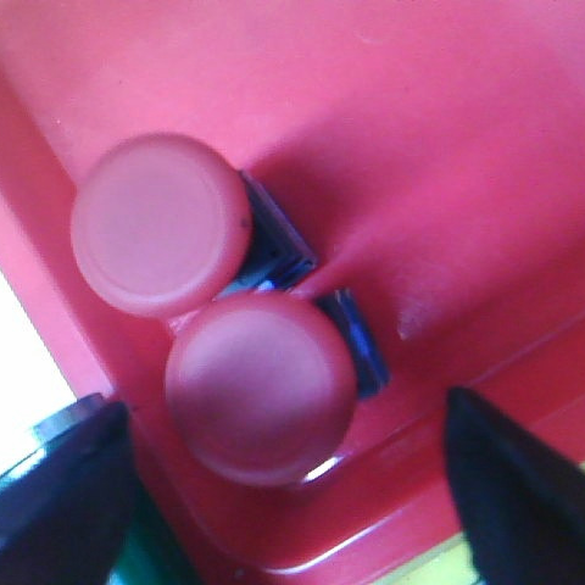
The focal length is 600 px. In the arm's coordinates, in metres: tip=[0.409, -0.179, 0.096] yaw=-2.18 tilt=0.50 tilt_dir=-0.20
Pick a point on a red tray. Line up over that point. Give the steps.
Red tray: pixel (468, 155)
Going straight down, the gripper lands at: (296, 443)
Error right in the image ≈ 0.040 m
Error up in the image ≈ 0.074 m
Image right, in the arm's axes = (cos(yaw), sin(yaw)) = (cos(-2.18), sin(-2.18)) = (-0.572, -0.820)
Image up, in the arm's axes = (-sin(yaw), cos(yaw)) = (0.820, -0.572)
Move = error right × image right + error up × image up = 0.040 × (-0.572, -0.820) + 0.074 × (0.820, -0.572) = (0.038, -0.075) m
Target = tip + move = (0.409, -0.179) + (0.038, -0.075) = (0.447, -0.254) m
Length of the move = √(0.038² + (-0.075)²) = 0.084 m
Lined up before the move (within 0.02 m)? 0.084 ≥ 0.02, so no
